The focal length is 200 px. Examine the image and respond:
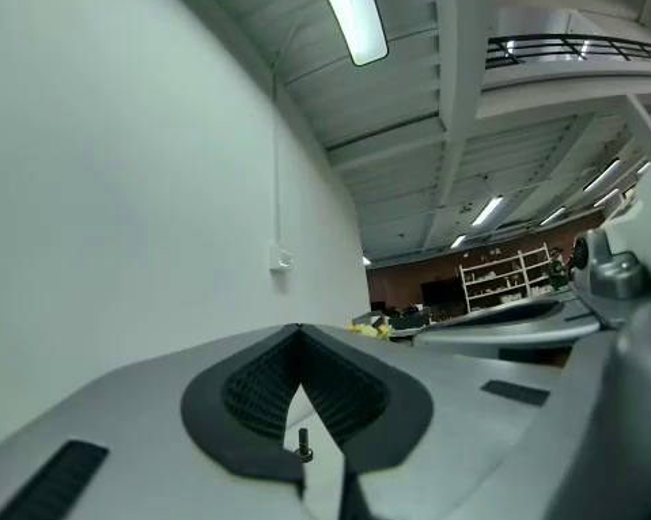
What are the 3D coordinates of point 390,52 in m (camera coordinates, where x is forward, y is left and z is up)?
(0.909, -0.480, 1.315)

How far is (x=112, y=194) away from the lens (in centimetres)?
22.7

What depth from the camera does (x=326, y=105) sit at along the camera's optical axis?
51.31 inches

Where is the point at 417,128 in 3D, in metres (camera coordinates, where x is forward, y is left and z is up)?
(1.548, -0.868, 1.144)

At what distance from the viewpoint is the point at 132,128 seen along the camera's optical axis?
24.6 cm

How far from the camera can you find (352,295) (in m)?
1.73

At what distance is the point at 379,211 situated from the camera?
3.38 metres

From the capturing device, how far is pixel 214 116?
1.534 ft

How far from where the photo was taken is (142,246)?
0.28 m

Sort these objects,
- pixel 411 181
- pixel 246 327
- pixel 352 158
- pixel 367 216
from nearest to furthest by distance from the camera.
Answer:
pixel 246 327, pixel 352 158, pixel 411 181, pixel 367 216

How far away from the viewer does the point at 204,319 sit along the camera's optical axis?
40.4cm

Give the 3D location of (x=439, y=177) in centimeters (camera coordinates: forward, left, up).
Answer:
(246.6, -156.4, 105.7)

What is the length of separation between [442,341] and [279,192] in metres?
0.81

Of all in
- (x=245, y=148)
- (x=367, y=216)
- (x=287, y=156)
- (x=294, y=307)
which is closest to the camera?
(x=245, y=148)

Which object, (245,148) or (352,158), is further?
(352,158)

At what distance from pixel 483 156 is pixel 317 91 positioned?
91.23 inches

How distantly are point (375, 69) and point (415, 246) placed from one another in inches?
183.00

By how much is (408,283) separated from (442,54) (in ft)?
17.19

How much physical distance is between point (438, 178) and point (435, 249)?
128.16 inches

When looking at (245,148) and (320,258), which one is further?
(320,258)

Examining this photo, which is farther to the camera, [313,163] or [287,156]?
[313,163]

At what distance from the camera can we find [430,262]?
5.37m

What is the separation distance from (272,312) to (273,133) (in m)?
0.79
